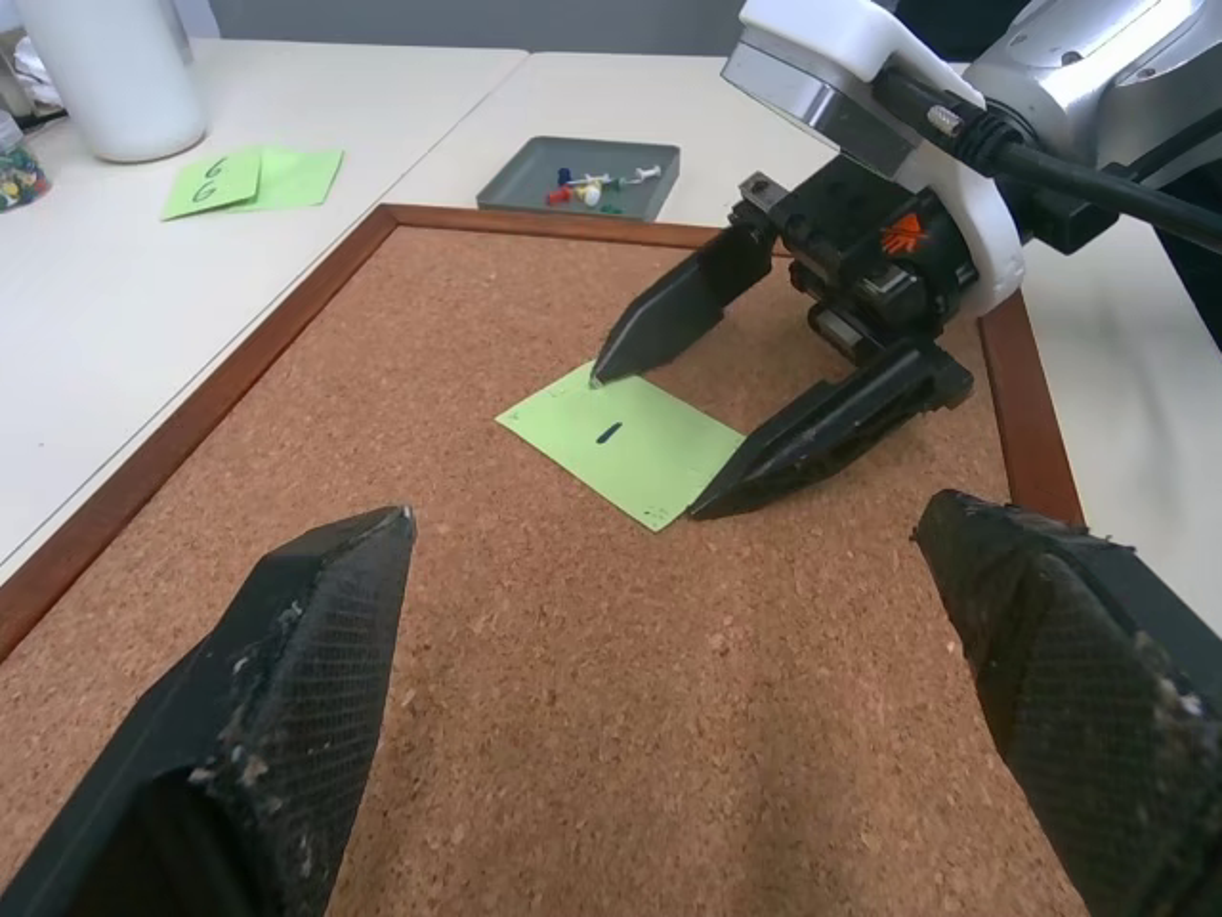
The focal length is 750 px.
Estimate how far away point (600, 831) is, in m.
0.158
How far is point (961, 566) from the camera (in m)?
0.089
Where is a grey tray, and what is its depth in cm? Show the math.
Position in the image: (524, 186)
Opposite edges: (501, 171), (672, 184)
Apparent size = √((672 - 501)² + (184 - 171)²) = 171 px
Real size ≈ 9.6 cm
Depth = focal length × real size / apparent size = 750 × 9.6 / 171 = 42.1 cm
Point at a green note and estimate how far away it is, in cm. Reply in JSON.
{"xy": [642, 447], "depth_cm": 24.1}
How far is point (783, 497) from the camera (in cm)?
22.3
